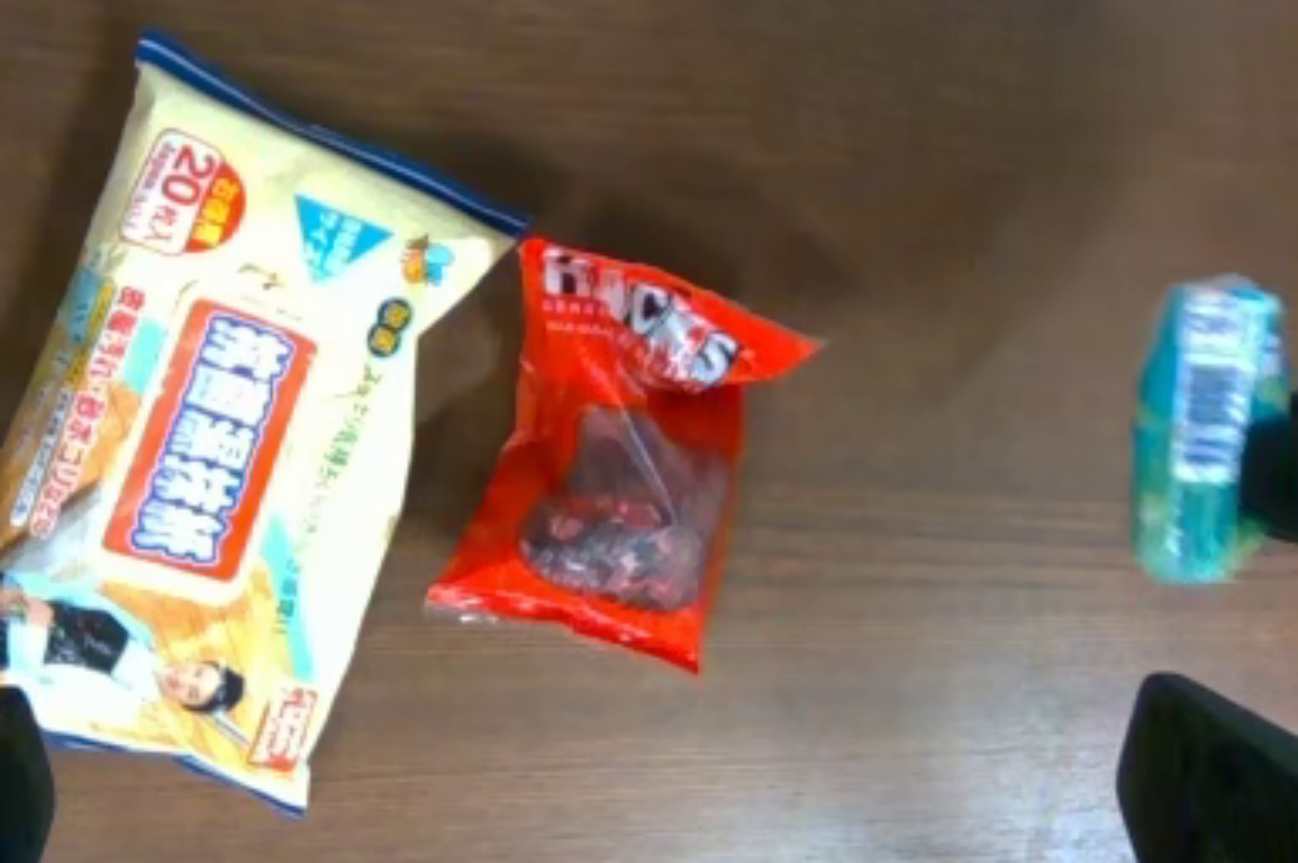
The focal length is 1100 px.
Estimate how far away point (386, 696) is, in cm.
39.0
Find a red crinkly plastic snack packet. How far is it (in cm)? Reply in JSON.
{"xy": [595, 541], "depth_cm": 36.1}
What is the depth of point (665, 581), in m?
0.376
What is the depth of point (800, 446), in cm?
43.1
